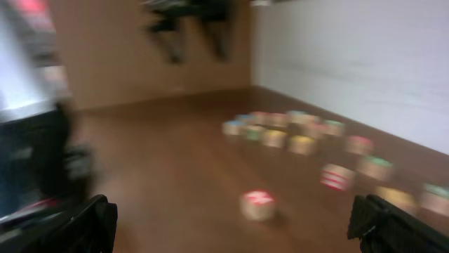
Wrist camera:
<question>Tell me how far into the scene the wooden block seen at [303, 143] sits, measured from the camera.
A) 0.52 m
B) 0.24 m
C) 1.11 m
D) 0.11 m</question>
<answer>A)</answer>
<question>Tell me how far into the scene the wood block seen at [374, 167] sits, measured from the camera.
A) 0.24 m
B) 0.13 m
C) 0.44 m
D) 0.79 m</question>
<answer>C)</answer>
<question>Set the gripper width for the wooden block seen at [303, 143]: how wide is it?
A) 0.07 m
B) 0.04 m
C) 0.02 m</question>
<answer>B)</answer>
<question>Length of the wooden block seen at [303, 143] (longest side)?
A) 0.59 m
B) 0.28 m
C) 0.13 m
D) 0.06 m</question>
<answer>D)</answer>
